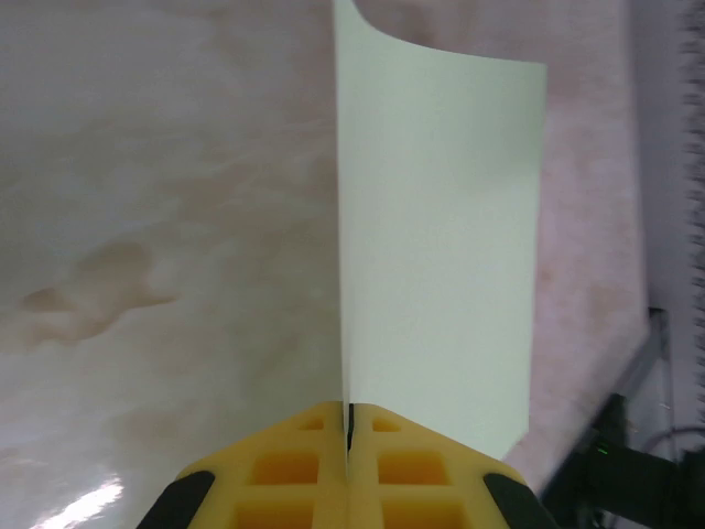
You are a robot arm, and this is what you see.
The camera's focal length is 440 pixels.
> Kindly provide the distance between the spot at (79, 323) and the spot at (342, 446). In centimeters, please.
11.0 centimeters.
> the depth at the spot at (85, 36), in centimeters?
13.9 centimeters.
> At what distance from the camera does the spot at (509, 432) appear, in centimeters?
32.6 centimeters.
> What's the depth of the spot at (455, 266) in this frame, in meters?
0.262 meters.
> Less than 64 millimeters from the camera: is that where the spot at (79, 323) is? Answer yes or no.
No.
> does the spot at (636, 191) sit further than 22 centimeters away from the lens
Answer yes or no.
Yes.
